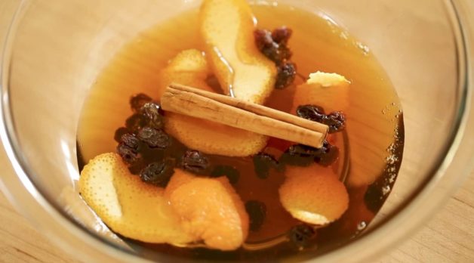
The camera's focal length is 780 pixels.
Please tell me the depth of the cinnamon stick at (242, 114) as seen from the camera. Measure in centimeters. 34 cm
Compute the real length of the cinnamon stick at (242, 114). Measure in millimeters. 73 mm
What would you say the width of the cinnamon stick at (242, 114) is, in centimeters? 1 cm
